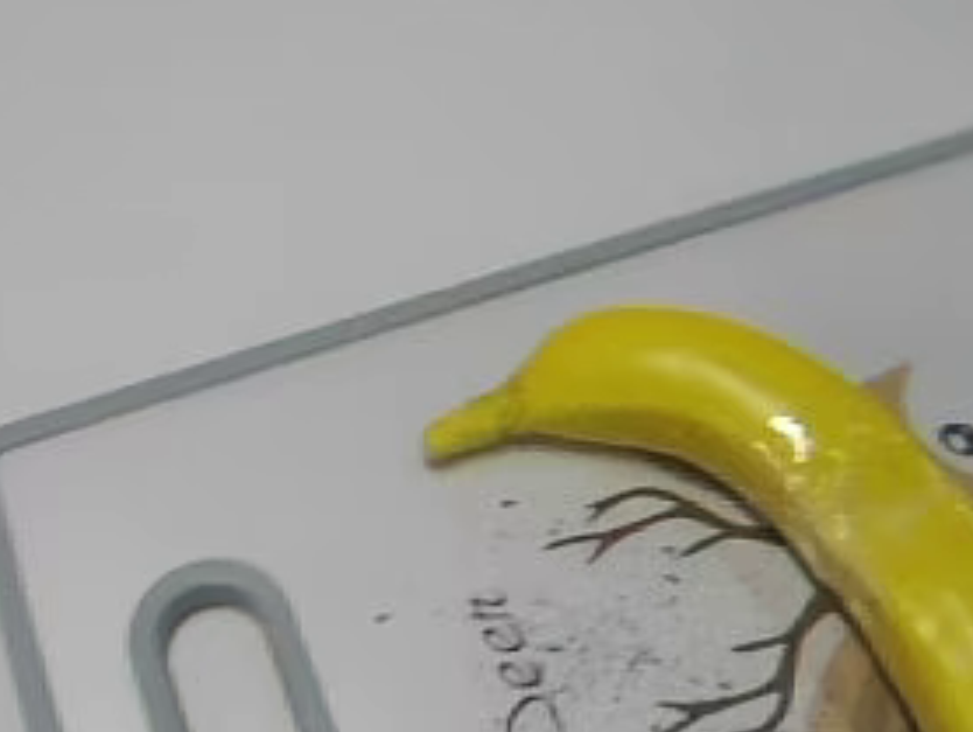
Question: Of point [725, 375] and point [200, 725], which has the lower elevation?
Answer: point [200, 725]

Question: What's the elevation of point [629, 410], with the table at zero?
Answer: 2.8 cm

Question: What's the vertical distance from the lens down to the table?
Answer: 37.9 cm

